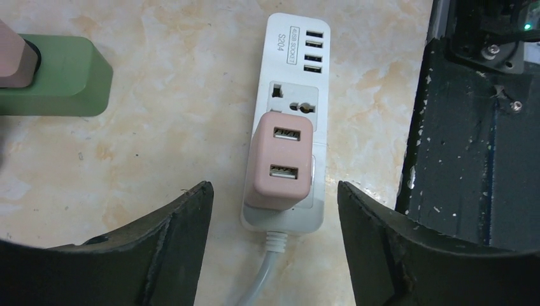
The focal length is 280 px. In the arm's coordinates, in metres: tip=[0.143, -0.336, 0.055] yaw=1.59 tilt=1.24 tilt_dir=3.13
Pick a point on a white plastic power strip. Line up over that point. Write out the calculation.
White plastic power strip: at (295, 66)
Spot straight below the gripper: (274, 188)
Gap right in the picture ≈ 0.015 m
Gap up in the picture ≈ 0.090 m
Picture right, in the arm's axes = (cos(yaw), sin(yaw)) = (cos(1.59), sin(1.59)) = (-0.019, 1.000)
Picture up, in the arm's axes = (-sin(yaw), cos(yaw)) = (-1.000, -0.019)
Move = gap right * picture right + gap up * picture up = 0.015 * (-0.019, 1.000) + 0.090 * (-1.000, -0.019) = (-0.090, 0.013) m
Target = tip + move = (0.143, -0.336) + (-0.090, 0.013) = (0.053, -0.323) m
Distance to move = sqrt((-0.090)^2 + 0.013^2) = 0.091 m
Lined up to begin with (within 0.02 m)? 0.091 >= 0.02, so no
